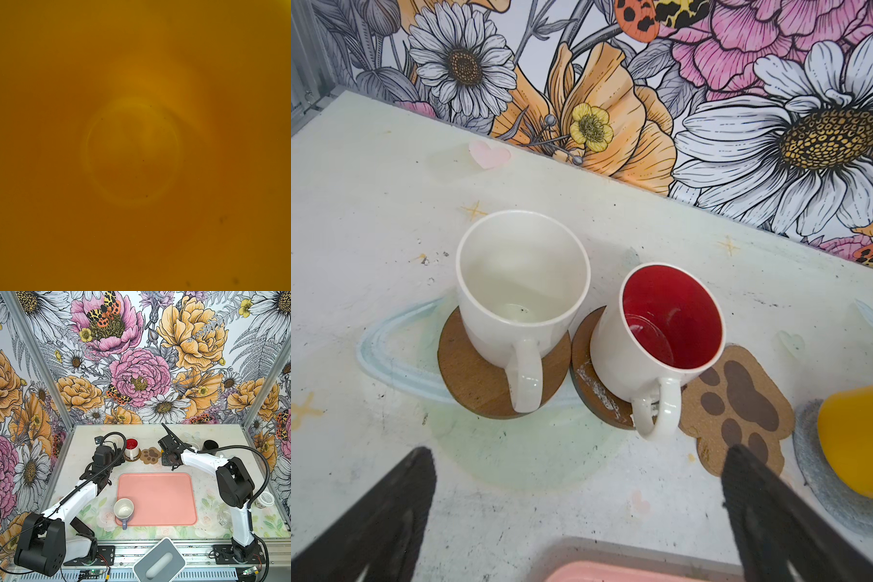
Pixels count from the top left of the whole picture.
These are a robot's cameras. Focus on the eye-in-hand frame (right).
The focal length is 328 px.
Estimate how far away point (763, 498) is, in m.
0.081
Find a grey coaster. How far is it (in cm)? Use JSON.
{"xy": [808, 454], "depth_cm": 30.3}
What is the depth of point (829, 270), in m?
0.475
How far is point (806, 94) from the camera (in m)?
0.366
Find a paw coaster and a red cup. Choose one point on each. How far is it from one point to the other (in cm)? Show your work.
Paw coaster: at (737, 403), depth ≈ 31.1 cm
Red cup: at (630, 362), depth ≈ 23.0 cm
Offset in the image plane ≈ 12.7 cm
Depth offset = 31.1 - 23.0 = 8.1 cm
Total distance = √(offset in the image plane² + depth offset²) = √(12.7² + 8.1²) = 15.1 cm
